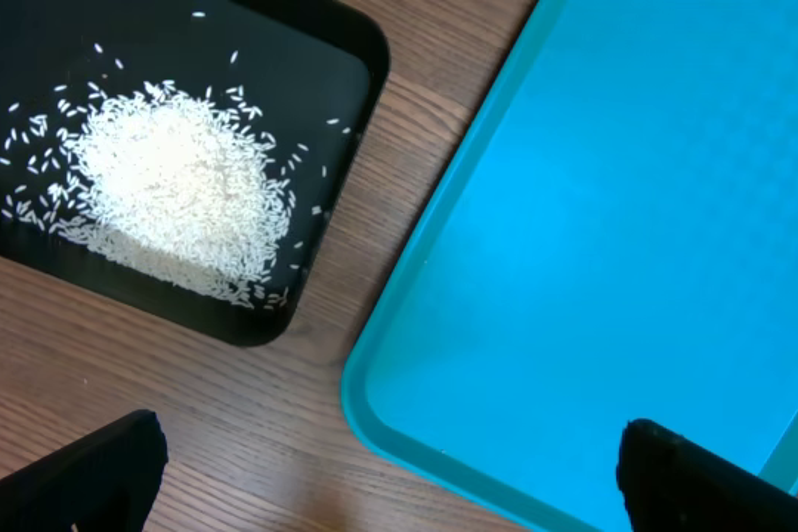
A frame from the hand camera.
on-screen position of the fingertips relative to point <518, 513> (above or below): above
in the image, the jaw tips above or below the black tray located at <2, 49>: below
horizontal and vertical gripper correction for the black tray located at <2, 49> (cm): left 22.6; up 6.5
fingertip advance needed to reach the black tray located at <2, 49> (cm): 23.1
